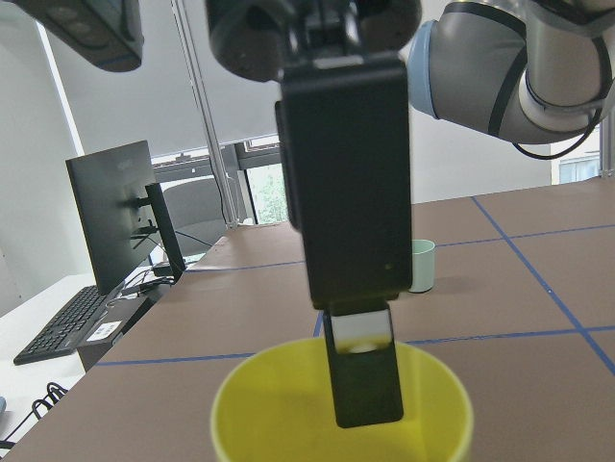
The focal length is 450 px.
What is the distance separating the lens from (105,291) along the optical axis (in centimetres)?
104.3

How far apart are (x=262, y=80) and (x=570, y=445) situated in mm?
495

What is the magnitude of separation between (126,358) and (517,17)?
77.0cm

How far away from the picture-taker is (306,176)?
10.7cm

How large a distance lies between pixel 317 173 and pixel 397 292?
0.04m

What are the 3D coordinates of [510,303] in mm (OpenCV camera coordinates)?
(341, 119, 749)

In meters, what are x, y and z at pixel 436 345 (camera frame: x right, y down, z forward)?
(0.195, 0.170, 0.675)

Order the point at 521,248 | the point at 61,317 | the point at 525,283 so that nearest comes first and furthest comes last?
the point at 525,283 < the point at 521,248 < the point at 61,317

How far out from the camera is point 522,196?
129.3 cm

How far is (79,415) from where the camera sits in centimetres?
66.0

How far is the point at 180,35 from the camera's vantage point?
1372mm

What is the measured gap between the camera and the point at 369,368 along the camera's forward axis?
0.16 metres

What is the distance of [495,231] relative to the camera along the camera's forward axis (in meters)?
1.08

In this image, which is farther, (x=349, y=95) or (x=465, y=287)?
(x=465, y=287)

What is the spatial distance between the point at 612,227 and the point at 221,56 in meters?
1.08

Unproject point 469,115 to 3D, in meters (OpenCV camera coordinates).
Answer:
(0.162, -0.117, 0.447)

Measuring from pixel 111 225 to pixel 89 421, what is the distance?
568mm

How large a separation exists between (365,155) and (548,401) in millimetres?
546

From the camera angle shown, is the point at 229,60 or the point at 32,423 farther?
the point at 32,423

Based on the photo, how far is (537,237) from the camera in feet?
3.26

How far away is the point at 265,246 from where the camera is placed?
127.0 centimetres

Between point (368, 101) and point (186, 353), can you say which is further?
point (186, 353)

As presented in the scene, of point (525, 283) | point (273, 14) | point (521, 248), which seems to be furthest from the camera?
point (521, 248)
